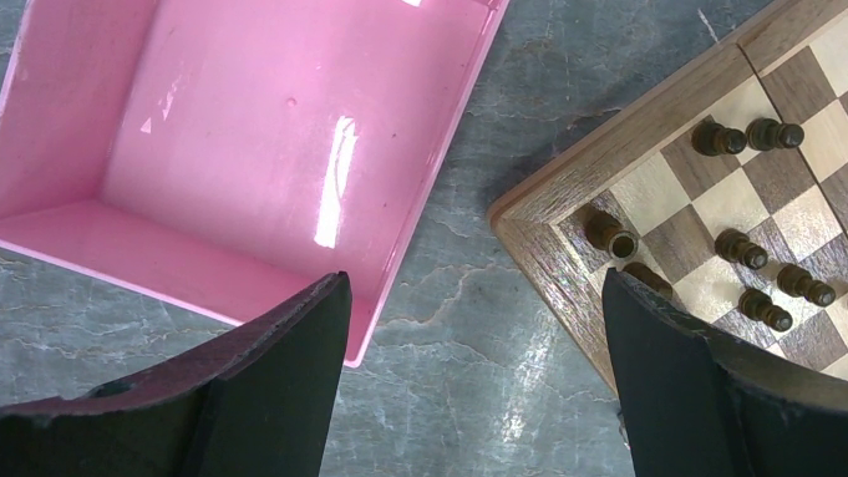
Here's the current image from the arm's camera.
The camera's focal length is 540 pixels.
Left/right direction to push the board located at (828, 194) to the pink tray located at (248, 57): left.
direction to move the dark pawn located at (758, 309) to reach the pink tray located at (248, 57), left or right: left
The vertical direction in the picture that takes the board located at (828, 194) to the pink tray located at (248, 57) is up.
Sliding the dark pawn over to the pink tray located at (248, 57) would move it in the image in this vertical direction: up.
